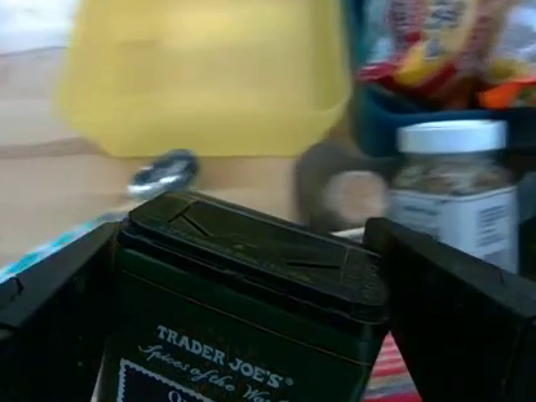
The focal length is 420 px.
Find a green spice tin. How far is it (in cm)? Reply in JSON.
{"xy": [251, 325], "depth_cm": 8.1}
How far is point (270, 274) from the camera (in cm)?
7.9
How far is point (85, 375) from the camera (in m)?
0.082
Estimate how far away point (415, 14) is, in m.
0.243
